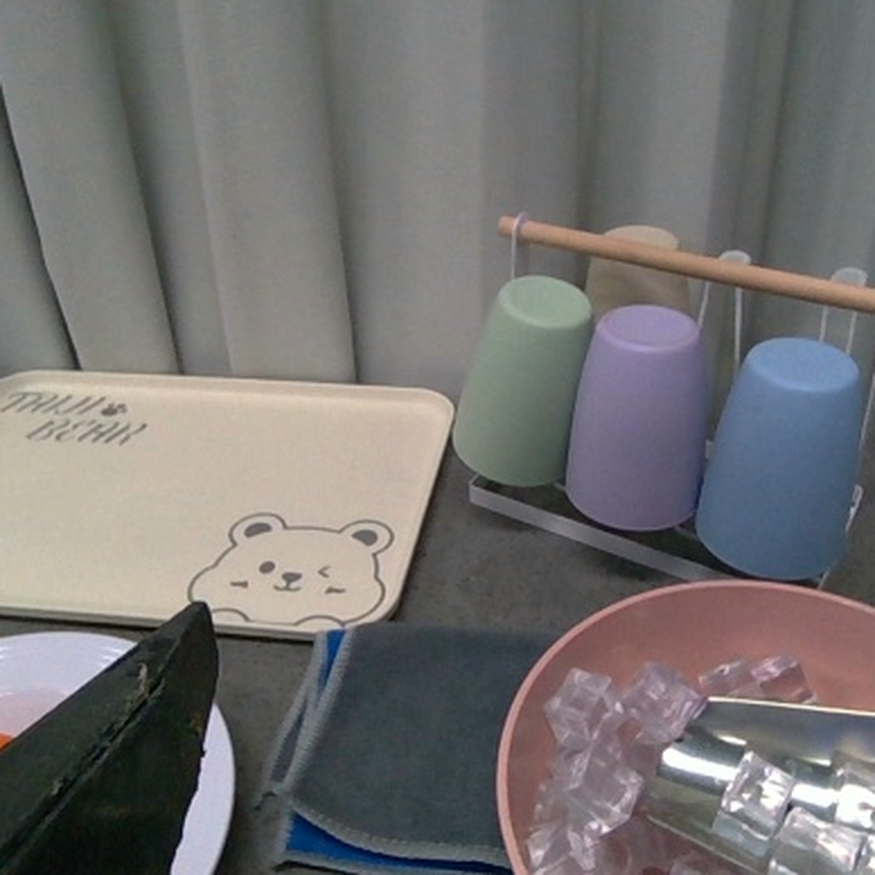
Which side of the image centre has room free of the plate at pixel column 3, row 684, left or right?
right
Seen through the front of a slide of this image, which side holds the plate at pixel column 3, row 684, left or right?
left
